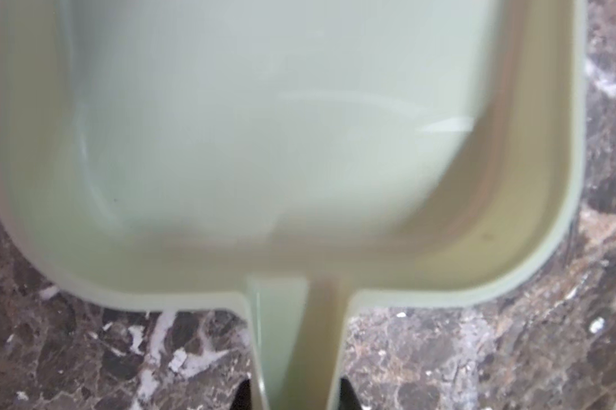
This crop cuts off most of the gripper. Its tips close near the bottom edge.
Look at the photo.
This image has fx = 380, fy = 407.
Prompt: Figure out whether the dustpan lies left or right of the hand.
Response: right

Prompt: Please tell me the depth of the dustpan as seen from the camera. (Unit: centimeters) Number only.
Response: 9.2

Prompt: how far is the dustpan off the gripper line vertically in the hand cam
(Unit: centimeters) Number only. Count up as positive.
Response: 7.1

